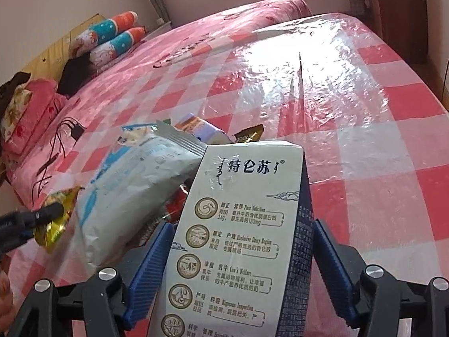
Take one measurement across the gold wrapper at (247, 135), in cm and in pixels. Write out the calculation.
Real span ≈ 2.8 cm
Opposite edges: (235, 140), (263, 130)
Span in pixels = sqrt((263 - 235)^2 + (140 - 130)^2) = 30 px
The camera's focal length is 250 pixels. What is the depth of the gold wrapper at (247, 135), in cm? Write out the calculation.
Distance = focal length * real span / span in pixels = 250 * 2.8 / 30 = 23.3 cm
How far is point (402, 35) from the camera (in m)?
1.09
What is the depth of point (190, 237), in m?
0.10
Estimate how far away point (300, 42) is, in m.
0.37
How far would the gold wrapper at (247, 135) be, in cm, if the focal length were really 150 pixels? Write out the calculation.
Distance = focal length * real span / span in pixels = 150 * 2.8 / 30 = 14.0 cm
